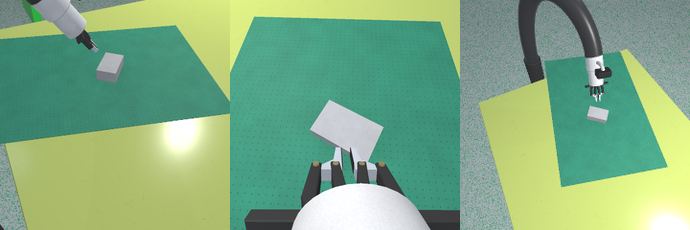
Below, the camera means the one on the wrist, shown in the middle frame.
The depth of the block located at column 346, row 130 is 19 cm.
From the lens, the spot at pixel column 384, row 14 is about 34 cm away.
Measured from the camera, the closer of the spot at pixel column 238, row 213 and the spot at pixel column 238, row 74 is the spot at pixel column 238, row 213.
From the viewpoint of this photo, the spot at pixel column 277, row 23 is 31 cm away.
